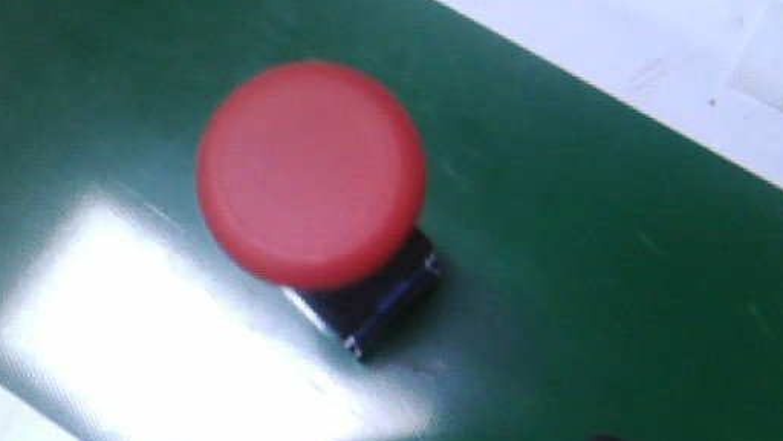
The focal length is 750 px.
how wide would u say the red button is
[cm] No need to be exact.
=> 4
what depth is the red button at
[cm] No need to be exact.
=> 12
